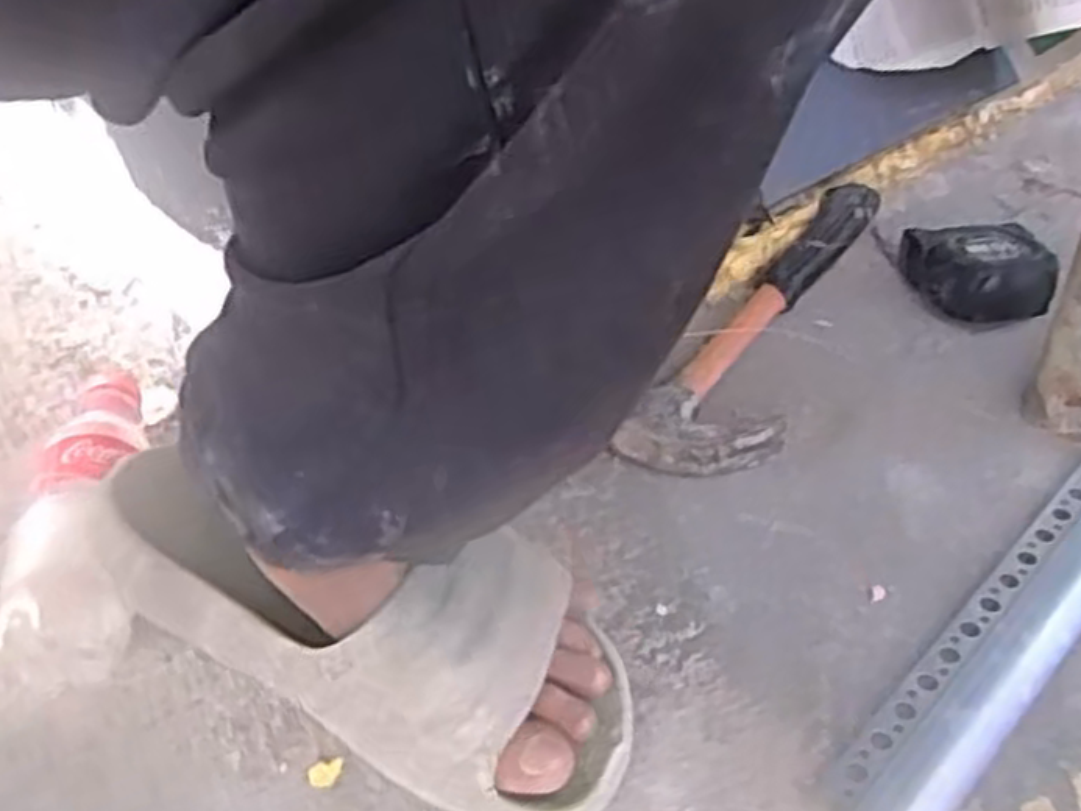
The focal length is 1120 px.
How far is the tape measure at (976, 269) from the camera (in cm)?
73.0
